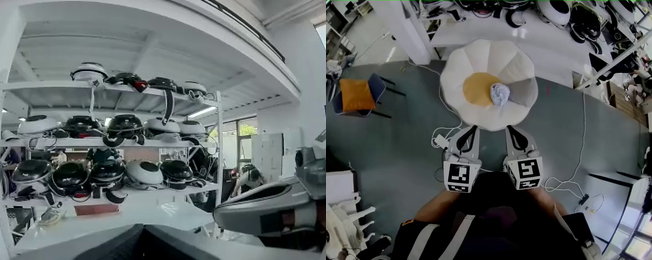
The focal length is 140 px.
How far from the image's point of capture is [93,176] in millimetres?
964

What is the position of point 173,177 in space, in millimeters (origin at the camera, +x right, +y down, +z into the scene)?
(100, 432, 1225)

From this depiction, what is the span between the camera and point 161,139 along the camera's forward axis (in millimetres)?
1065

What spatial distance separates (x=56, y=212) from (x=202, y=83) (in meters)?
3.292

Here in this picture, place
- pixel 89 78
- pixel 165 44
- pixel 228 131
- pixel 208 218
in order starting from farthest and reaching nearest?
pixel 228 131
pixel 165 44
pixel 208 218
pixel 89 78

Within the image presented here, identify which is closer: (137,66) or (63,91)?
(63,91)

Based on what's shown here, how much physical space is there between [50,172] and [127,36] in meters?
1.830

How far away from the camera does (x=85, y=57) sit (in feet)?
6.212

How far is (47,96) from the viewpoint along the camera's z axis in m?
0.956

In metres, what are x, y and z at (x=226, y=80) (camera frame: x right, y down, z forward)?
(1.285, -1.028, 2.795)

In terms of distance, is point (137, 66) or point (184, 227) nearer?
point (184, 227)

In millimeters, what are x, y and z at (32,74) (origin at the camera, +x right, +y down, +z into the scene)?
(-2243, -1143, 1824)

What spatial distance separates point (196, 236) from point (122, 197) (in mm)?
870

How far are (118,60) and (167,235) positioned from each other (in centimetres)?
248.8

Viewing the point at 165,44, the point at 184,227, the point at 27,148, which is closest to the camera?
the point at 27,148

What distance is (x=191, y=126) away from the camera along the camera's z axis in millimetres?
1312

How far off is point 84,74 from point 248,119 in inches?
179.20

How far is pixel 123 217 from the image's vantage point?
4.015 feet

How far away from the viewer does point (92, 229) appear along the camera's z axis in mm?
934

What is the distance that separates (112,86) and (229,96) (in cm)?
337.9

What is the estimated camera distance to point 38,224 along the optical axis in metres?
0.815

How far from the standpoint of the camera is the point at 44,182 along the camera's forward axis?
2.435 feet

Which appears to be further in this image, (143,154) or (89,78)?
(143,154)
